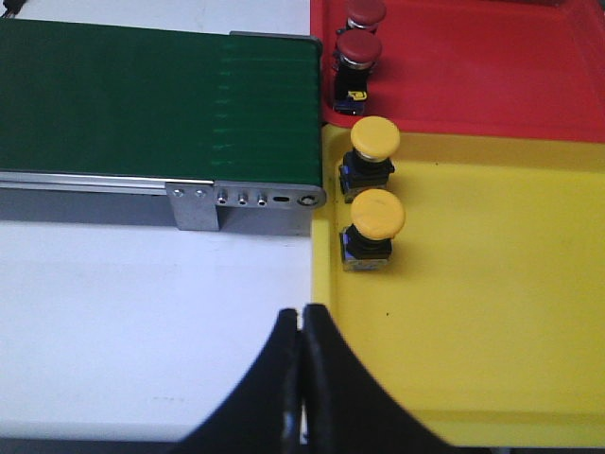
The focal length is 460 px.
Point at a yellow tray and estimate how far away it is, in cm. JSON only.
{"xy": [479, 325], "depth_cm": 35.8}
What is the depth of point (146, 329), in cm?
34.3
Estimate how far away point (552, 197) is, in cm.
42.3
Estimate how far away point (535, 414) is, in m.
0.327
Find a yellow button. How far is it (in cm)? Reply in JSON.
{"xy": [376, 212], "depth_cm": 31.6}
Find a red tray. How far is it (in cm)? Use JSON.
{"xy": [467, 66], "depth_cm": 49.9}
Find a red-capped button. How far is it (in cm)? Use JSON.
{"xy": [357, 44], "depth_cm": 39.2}
